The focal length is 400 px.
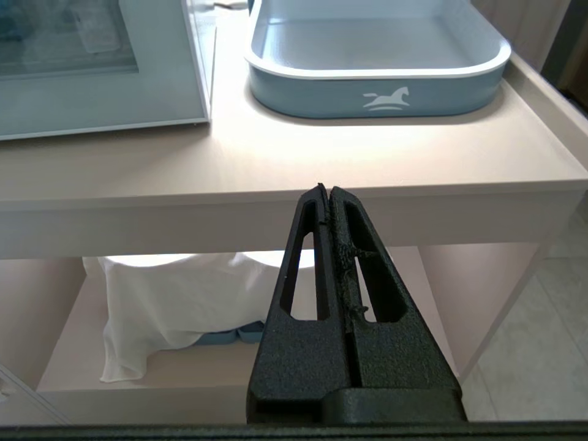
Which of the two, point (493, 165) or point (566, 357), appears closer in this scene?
point (493, 165)

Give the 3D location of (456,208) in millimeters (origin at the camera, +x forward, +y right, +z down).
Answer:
(429, 174, -13)

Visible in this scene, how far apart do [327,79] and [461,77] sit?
0.506ft

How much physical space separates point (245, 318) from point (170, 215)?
366 mm

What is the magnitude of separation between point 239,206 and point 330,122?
162mm

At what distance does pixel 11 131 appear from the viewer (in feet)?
1.466

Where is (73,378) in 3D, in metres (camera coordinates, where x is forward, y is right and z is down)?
(0.775, -0.433, 0.309)

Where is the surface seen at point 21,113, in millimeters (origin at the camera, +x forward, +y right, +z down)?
(435, -299, -118)

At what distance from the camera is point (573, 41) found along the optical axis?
205.5 centimetres

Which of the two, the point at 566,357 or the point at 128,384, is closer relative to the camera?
the point at 128,384

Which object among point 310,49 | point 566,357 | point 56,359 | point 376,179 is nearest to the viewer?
point 376,179

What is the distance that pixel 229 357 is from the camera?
79.2cm

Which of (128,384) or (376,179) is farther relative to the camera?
(128,384)

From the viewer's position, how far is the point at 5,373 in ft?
2.283

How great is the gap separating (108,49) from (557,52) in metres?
2.419

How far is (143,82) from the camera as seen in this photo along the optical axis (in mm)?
430

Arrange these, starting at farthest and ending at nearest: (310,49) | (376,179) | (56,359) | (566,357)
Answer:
(566,357), (56,359), (310,49), (376,179)

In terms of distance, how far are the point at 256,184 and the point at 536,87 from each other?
368 mm

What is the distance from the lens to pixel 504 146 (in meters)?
0.445

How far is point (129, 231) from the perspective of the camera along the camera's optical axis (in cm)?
43.6

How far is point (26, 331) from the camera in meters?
0.738

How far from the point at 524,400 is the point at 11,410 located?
49.97 inches

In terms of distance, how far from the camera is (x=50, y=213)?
16.30 inches
